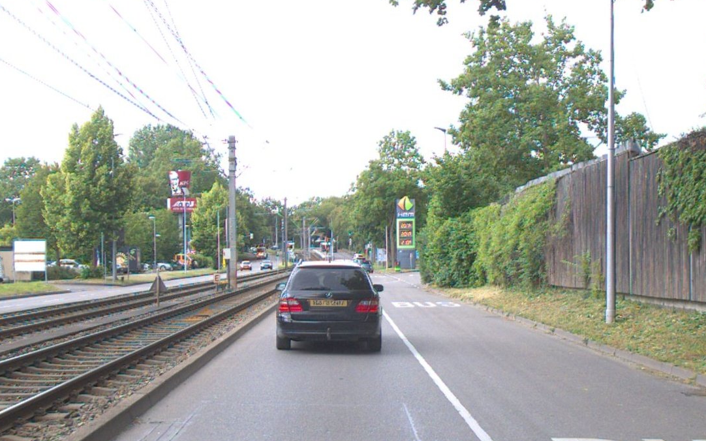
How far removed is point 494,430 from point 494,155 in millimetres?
40220

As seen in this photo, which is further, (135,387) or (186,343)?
(186,343)

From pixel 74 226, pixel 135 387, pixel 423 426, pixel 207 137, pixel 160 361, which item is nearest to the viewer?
pixel 423 426

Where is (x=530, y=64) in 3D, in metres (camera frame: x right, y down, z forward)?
(8.40, -7.04, 50.16)

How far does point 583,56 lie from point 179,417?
139ft

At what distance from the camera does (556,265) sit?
30886 mm

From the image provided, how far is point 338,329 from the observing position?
16409mm

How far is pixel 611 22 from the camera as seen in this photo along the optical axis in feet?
71.5

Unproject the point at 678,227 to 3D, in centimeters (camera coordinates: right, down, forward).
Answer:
(615, 13, 1988)

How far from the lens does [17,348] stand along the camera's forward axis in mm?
17179

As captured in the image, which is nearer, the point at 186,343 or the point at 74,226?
the point at 186,343

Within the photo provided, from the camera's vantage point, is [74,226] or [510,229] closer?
[510,229]

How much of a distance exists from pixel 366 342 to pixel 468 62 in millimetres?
35338

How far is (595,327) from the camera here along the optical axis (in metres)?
20.6

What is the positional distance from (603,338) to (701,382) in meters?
5.55

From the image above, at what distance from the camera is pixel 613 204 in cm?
2452

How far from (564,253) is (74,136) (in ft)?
176

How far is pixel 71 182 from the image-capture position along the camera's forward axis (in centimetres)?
7291

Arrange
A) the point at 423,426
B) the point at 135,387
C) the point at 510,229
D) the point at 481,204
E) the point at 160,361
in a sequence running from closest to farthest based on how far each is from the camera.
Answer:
the point at 423,426
the point at 135,387
the point at 160,361
the point at 510,229
the point at 481,204

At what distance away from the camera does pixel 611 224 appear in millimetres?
21719

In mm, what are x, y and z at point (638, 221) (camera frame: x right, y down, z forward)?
(6148, 23, 22644)

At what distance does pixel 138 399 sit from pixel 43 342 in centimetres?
882

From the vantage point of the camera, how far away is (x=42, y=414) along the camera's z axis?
9.95 m
